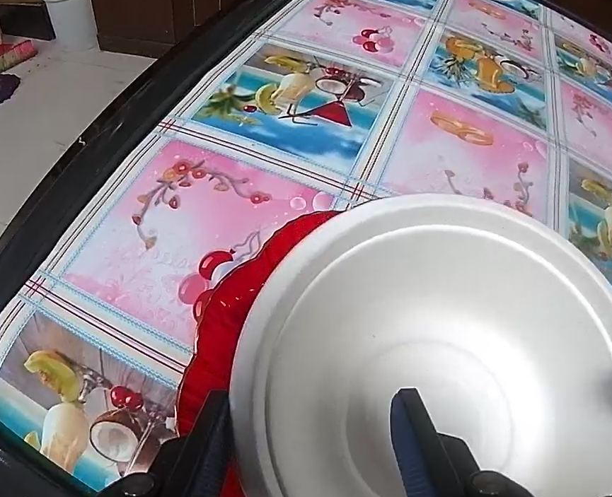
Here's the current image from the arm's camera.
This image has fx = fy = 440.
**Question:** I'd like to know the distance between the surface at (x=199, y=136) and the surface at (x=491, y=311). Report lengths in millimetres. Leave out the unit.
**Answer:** 232

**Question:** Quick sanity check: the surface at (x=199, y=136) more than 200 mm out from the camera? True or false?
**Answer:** True

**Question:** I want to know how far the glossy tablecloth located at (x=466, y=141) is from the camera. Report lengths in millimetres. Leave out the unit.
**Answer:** 329

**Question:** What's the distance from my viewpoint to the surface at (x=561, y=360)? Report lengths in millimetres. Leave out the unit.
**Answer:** 151

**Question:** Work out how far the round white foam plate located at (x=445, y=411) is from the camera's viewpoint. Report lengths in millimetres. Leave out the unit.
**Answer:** 158

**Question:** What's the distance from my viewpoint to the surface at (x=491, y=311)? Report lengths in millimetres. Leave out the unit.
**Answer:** 167

